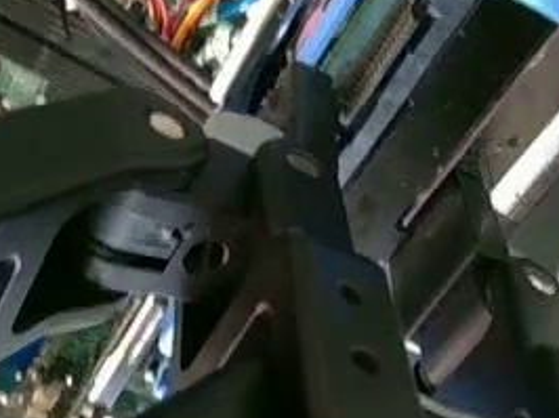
(1) Which is nearest the camera out of the spot at pixel 295,320 and the spot at pixel 244,204?
Solution: the spot at pixel 295,320
(2) Could you estimate how far the spot at pixel 78,347 is from the camera? Answer in centimeters. A rough figure will do.
Solution: approximately 48cm
(3) Which is nearer in depth, the spot at pixel 49,15 or the spot at pixel 225,353?
Solution: the spot at pixel 225,353
(4) What's the range from the camera to the spot at pixel 198,263? Answer in centimeters. A rough figure will do.
Solution: approximately 12cm
(5) What's the camera's distance to the spot at pixel 349,402? Answer in centimeters. A rough figure will do.
Solution: approximately 8cm
(6) Tell me how far it is between the spot at pixel 295,320 and the spot at pixel 198,263. Answer in centimeters. A rough figure will do.
Solution: approximately 3cm
